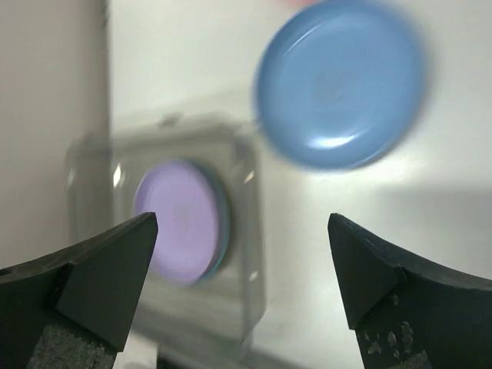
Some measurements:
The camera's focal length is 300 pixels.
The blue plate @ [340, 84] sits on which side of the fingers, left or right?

right

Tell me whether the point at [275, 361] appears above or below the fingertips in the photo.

below

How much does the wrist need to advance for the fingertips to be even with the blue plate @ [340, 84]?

~9.6 in

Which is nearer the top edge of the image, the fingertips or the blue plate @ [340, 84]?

the blue plate @ [340, 84]

